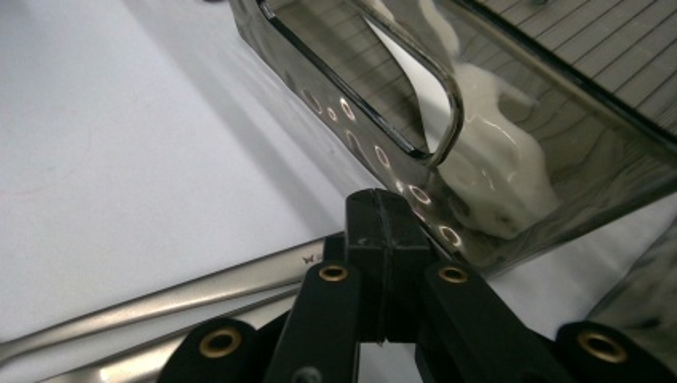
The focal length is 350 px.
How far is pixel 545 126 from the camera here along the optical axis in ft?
0.20

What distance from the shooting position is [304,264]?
0.11 meters

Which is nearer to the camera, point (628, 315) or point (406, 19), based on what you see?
point (406, 19)

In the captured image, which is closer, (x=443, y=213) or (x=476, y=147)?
(x=476, y=147)

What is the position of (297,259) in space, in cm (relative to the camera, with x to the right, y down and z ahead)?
(-1.3, 2.2, 11.3)

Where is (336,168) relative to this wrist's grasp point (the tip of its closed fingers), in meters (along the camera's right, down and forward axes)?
(-0.010, -0.015, 0.017)

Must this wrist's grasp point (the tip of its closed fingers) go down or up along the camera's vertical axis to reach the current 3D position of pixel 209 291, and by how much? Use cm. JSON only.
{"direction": "down", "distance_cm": 2.5}

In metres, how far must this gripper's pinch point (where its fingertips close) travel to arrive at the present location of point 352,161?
0.03

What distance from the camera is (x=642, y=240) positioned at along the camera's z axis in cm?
12.0

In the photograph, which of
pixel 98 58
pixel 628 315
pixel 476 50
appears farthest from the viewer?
pixel 98 58

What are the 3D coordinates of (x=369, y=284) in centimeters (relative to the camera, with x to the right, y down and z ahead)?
(0.6, 1.9, 7.0)

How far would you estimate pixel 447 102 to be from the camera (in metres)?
0.08

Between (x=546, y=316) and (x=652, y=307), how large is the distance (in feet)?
0.09

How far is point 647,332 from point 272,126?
0.438 feet

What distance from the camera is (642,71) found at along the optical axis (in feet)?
0.48

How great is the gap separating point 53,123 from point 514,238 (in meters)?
0.17

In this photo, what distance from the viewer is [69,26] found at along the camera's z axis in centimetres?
16.2

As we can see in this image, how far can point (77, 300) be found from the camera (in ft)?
0.36

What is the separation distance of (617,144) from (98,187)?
15.0 centimetres

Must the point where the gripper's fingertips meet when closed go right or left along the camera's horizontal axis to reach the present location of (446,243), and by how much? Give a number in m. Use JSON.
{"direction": "right", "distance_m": 0.023}

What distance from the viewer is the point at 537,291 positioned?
11.2 centimetres

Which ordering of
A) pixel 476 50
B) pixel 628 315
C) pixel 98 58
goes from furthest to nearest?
pixel 98 58 → pixel 628 315 → pixel 476 50

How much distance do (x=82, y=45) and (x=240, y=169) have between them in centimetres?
10.3

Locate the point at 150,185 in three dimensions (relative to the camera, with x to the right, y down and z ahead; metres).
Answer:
(-0.069, -0.002, 0.127)

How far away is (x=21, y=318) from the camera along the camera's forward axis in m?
0.11

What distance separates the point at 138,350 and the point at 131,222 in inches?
1.69
